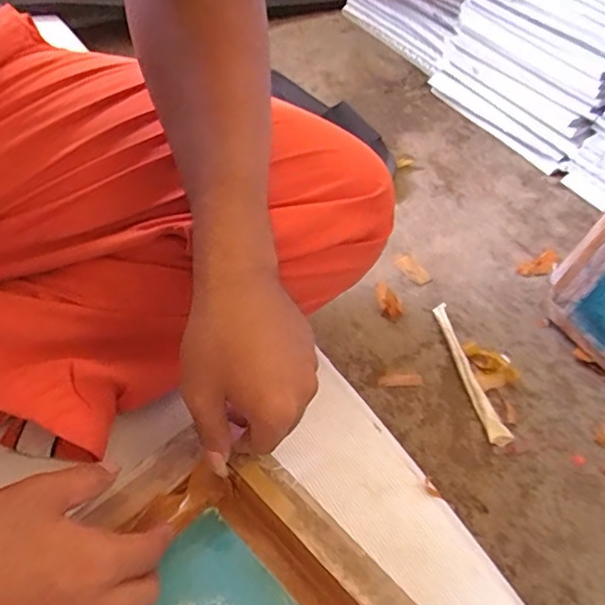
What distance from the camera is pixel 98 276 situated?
425mm

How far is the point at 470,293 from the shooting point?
66.5cm

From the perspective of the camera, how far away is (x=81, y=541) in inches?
11.70

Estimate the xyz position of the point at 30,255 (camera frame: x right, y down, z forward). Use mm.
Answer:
(-206, -35, 417)

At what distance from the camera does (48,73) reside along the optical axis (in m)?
0.441

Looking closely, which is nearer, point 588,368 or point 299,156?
point 299,156

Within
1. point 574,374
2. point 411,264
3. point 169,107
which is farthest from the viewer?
point 411,264

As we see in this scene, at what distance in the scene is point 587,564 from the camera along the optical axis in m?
0.476

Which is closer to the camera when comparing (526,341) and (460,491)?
(460,491)

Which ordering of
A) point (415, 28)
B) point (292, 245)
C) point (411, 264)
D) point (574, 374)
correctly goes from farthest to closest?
point (415, 28) > point (411, 264) > point (574, 374) > point (292, 245)

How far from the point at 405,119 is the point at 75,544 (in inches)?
30.28

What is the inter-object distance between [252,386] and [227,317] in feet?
0.148

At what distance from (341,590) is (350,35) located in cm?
96.5

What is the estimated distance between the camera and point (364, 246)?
45.3cm

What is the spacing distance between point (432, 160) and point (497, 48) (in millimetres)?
196

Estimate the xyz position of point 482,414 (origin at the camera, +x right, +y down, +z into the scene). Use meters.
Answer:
(0.182, 0.114, 0.558)

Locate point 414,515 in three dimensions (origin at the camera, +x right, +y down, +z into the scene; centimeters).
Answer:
(8.6, 16.5, 42.6)

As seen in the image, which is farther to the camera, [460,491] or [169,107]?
[460,491]

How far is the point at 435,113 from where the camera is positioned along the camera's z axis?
90.7 cm

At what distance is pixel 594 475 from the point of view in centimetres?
53.1

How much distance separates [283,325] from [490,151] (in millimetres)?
634

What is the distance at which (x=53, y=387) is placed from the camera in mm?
405

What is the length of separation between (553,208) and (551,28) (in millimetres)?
247
